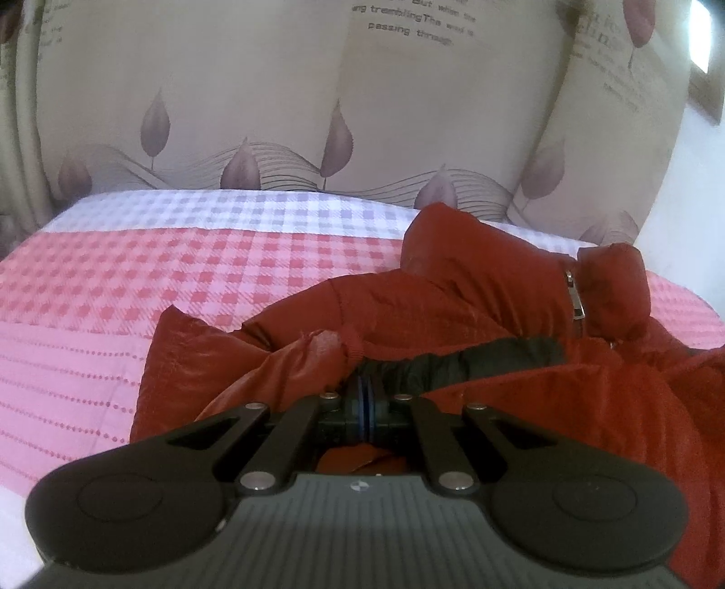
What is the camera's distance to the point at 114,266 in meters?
0.26

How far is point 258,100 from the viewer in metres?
0.31

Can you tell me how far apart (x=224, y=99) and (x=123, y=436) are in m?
0.35

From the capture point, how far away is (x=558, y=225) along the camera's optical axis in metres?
0.39

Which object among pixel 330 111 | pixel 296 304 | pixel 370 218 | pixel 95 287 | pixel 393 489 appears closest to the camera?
pixel 393 489

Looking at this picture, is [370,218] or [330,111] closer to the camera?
[330,111]

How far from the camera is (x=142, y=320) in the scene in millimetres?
218

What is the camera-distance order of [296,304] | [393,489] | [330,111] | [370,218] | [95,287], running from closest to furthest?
[393,489] < [296,304] < [95,287] < [330,111] < [370,218]

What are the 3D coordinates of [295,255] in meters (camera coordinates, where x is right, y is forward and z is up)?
(-0.058, 0.299, 0.044)

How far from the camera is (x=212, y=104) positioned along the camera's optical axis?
31.5 cm

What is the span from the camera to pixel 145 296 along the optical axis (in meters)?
0.24

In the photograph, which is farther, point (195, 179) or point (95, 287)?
point (195, 179)

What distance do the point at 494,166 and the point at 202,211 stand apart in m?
0.34

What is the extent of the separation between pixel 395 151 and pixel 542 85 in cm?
18.6

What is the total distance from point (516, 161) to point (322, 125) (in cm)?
22.3

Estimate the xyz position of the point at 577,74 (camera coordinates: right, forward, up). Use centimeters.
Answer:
(23.9, 24.8, 25.3)

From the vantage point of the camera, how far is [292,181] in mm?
382

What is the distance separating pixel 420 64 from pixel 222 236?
0.857ft

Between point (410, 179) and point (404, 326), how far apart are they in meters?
0.24

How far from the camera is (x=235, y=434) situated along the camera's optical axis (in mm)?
75

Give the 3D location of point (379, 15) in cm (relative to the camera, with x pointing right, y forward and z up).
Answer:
(1.8, 22.8, 27.0)

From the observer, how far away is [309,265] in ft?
0.95

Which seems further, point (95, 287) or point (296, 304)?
point (95, 287)
